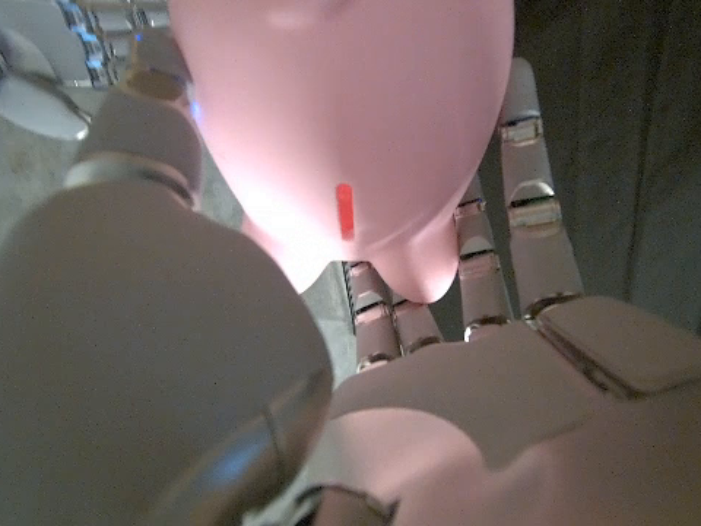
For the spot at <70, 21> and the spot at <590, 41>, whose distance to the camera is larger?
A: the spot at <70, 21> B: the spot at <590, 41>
B
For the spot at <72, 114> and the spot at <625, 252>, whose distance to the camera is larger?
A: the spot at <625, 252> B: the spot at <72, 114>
A
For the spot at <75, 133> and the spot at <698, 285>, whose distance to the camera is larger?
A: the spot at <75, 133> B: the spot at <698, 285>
B
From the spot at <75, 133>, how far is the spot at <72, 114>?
1.5 centimetres
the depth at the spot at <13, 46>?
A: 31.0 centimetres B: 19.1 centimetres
A
